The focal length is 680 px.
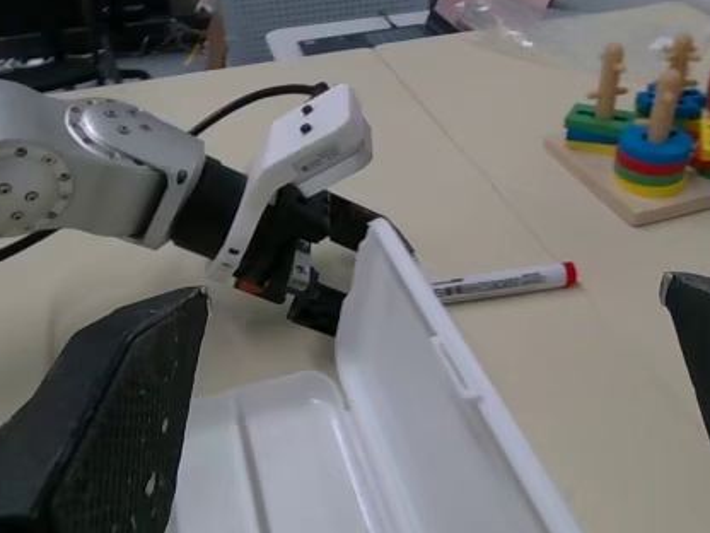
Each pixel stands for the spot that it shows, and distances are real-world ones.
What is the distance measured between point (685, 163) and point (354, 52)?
0.400 metres

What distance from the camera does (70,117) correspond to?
304 mm

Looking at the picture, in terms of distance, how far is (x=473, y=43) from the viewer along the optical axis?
2.421ft

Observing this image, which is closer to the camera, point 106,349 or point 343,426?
point 106,349

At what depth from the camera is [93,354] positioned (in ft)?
0.246

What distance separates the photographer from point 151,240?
0.335 metres

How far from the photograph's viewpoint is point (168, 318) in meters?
0.086

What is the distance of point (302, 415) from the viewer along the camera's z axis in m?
0.328

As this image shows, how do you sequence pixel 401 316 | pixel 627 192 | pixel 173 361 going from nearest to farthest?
1. pixel 173 361
2. pixel 401 316
3. pixel 627 192

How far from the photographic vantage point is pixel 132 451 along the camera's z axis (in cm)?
7.4

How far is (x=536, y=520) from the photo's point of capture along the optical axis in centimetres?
17.4

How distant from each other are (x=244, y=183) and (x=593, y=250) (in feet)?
0.769

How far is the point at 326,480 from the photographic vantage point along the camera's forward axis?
0.978ft

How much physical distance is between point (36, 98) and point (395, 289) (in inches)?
7.18

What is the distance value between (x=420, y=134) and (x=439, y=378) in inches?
14.68

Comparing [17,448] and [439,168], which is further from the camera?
[439,168]

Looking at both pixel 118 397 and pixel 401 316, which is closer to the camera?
pixel 118 397

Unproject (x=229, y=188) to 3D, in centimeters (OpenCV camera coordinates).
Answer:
(-6.3, -3.9, 33.5)

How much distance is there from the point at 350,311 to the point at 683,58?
1.164 ft

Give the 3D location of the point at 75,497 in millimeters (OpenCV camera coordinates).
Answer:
(-26, 21, 63)

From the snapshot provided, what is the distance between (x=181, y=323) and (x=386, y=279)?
189 millimetres

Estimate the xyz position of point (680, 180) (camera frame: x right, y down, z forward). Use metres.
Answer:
(0.224, -0.059, 0.452)

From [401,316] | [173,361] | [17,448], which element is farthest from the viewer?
[401,316]
